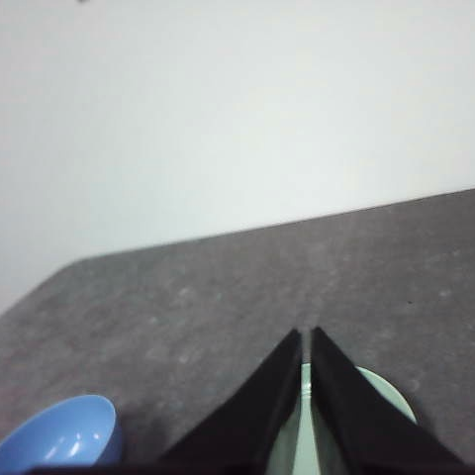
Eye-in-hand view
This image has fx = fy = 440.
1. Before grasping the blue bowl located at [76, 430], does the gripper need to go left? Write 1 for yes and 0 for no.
1
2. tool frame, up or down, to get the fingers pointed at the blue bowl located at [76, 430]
down
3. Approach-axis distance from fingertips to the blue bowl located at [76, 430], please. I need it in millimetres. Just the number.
255
